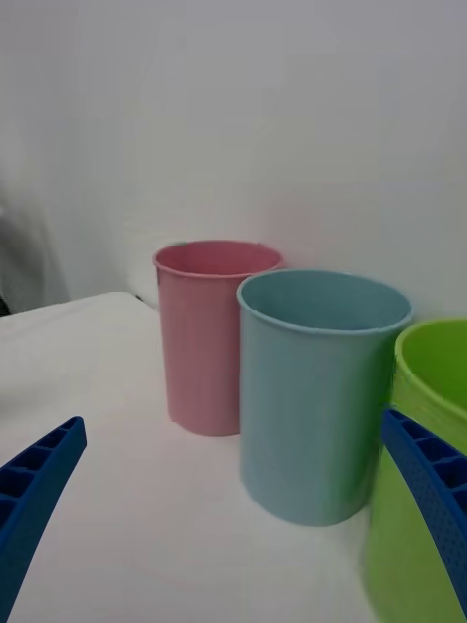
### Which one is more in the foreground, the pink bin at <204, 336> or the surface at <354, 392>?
the surface at <354, 392>

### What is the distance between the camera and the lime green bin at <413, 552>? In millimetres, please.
268 millimetres

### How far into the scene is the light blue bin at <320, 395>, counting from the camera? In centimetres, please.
32.7 centimetres

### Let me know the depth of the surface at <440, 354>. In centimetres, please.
32.9 centimetres

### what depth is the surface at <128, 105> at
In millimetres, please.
765 millimetres

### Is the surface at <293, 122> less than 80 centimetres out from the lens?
yes

